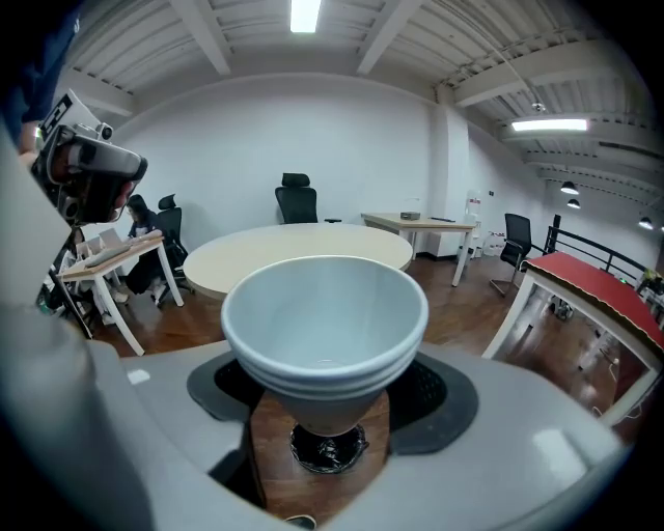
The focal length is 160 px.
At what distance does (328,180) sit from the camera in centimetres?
165.8

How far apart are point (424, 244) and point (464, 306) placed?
1.348 meters

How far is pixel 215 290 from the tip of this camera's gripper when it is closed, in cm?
26.6

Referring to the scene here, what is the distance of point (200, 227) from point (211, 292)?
193.2 centimetres

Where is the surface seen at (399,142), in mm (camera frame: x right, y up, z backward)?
(857, 1468, -1593)

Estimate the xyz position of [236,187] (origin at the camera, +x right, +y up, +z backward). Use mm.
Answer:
(-1063, 808, -1490)

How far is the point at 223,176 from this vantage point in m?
1.417

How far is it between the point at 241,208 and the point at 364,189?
145.9cm

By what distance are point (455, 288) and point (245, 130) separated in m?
2.834

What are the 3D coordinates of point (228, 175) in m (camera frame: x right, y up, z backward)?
(-1.140, 0.932, -1.427)

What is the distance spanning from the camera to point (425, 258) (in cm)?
222.6

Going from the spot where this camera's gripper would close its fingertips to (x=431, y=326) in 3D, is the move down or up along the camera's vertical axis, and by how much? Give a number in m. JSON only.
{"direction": "down", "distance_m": 0.424}

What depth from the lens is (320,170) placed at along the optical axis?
160.1 centimetres

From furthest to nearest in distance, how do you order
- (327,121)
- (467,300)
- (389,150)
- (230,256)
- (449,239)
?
1. (449,239)
2. (389,150)
3. (327,121)
4. (467,300)
5. (230,256)

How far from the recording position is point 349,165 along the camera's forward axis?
162.5 cm

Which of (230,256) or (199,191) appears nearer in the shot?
(230,256)

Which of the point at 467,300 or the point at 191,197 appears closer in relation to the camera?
the point at 467,300

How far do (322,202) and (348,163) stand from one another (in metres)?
0.549

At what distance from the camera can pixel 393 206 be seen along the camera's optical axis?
1895 mm

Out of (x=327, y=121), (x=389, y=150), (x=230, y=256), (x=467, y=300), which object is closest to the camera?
(x=230, y=256)

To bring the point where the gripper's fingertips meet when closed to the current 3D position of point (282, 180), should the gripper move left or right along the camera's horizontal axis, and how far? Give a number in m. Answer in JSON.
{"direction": "left", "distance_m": 0.501}

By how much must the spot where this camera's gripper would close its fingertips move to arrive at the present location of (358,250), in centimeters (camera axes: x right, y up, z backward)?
(9.3, 8.2, -38.4)

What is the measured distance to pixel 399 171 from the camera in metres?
1.734

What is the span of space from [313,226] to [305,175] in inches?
37.29

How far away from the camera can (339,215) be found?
1830 millimetres

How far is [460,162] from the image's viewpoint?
5.113ft

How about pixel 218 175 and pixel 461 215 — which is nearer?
pixel 218 175
